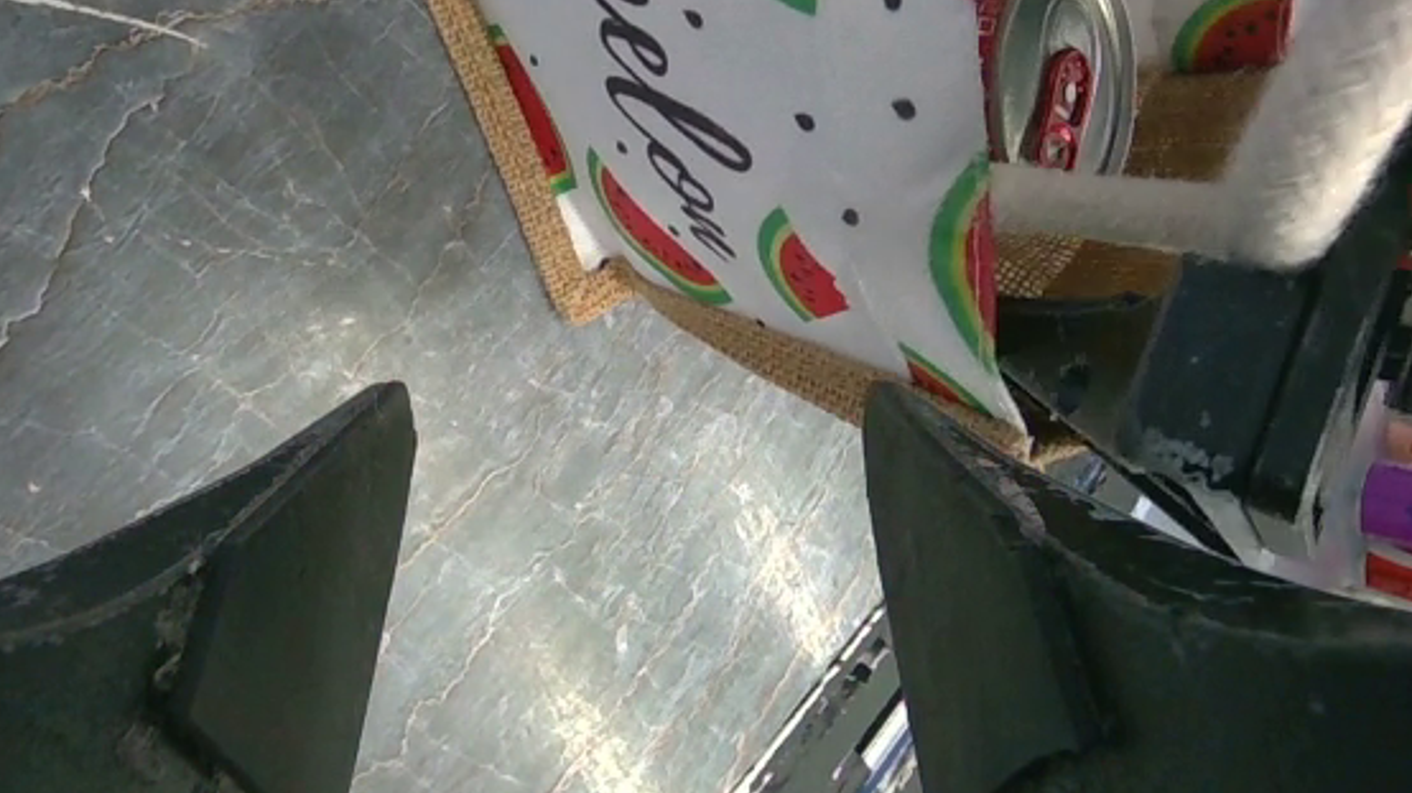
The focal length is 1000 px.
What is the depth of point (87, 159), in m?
0.198
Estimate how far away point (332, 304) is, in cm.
23.4
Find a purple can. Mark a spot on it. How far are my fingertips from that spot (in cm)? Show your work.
Where the fingertips would meet: pixel (631, 397), depth: about 14.9 cm
Purple can: pixel (1405, 498), depth: about 77.7 cm
Forward = object depth - fingertip depth = 77.7 - 14.9 = 62.8 cm
Right of the fingertips: about 60.2 cm
Down from the fingertips: about 16.3 cm
Total distance = sqrt(forward^2 + right^2 + down^2) = sqrt(62.8^2 + 60.2^2 + 16.3^2) = 88.5 cm
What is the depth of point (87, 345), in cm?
20.1
